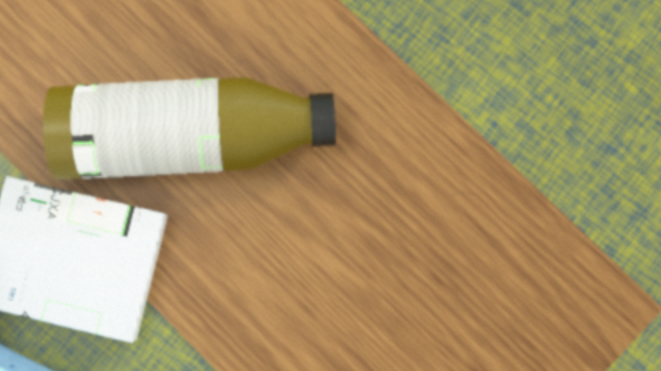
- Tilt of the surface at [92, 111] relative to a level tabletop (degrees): 17
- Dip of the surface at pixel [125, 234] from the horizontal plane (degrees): 0
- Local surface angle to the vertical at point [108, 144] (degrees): 65
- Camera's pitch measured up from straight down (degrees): 5
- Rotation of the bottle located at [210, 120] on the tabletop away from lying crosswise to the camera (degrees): 3
